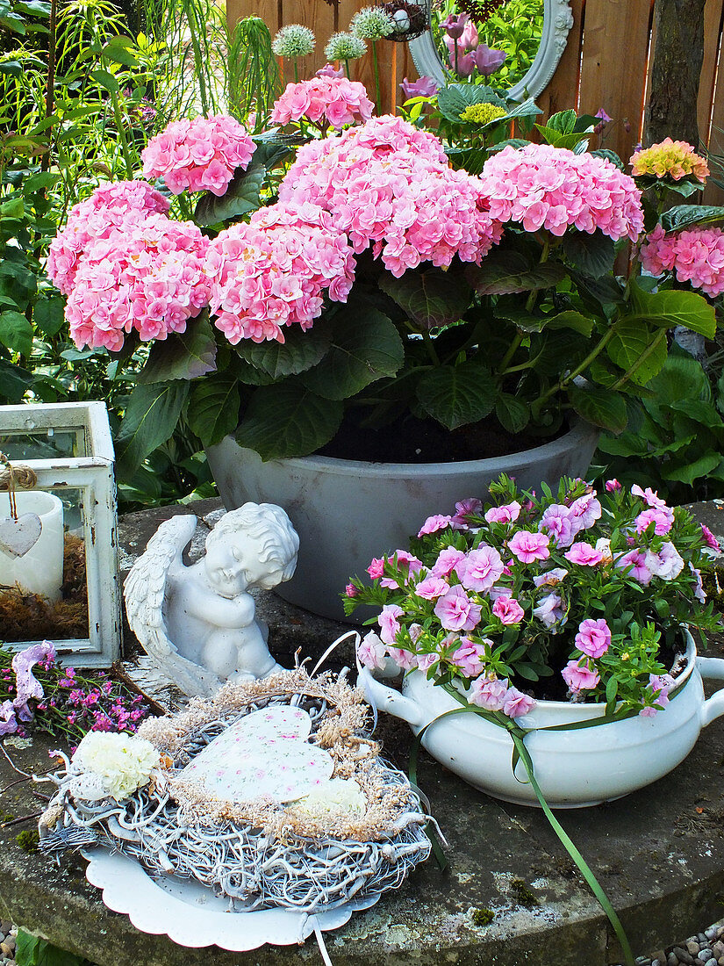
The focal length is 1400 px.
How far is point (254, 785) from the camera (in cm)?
109.2
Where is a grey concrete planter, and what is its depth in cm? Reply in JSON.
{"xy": [373, 502], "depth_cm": 130.7}
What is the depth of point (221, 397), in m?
1.35
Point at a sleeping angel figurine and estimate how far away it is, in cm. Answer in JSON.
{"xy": [211, 596], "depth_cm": 124.8}
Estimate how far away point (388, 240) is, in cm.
124.9
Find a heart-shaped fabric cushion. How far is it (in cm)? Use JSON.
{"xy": [262, 759], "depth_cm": 111.9}
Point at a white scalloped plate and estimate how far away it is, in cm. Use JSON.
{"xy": [201, 908], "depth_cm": 104.4}
